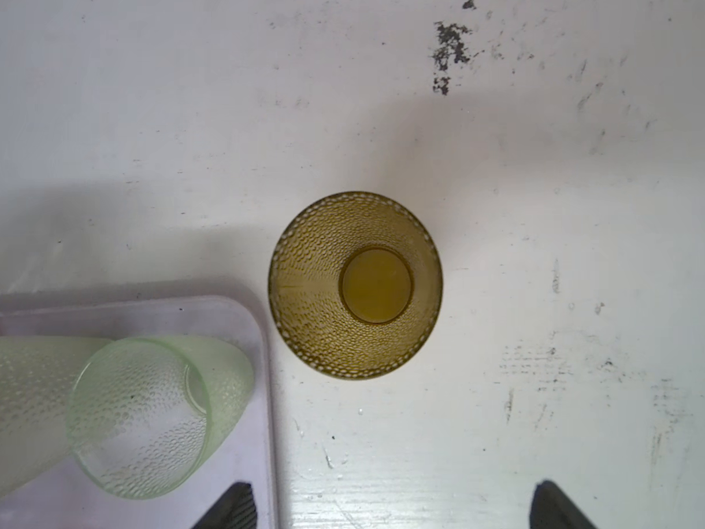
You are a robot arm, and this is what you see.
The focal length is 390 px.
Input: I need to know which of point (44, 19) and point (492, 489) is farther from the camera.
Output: point (44, 19)
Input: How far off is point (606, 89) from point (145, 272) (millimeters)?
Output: 336 millimetres
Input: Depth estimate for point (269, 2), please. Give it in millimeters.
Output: 288 millimetres
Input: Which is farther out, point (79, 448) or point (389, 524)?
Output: point (389, 524)
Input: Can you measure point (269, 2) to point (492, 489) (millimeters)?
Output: 348 millimetres
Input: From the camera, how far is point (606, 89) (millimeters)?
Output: 246 millimetres
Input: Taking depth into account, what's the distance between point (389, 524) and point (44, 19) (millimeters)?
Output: 416 millimetres
